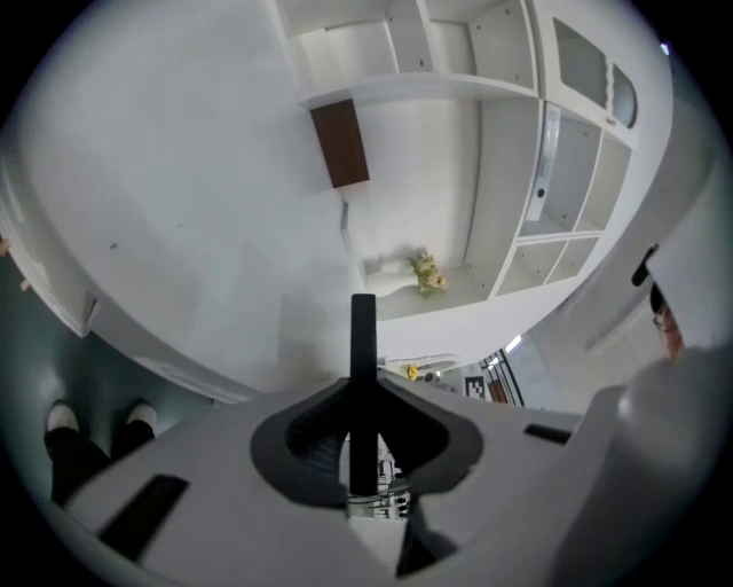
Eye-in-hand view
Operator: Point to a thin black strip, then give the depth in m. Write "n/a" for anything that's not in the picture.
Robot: column 362, row 343, 0.104 meters
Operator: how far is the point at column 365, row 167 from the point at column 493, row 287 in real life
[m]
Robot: Around 0.607 meters.
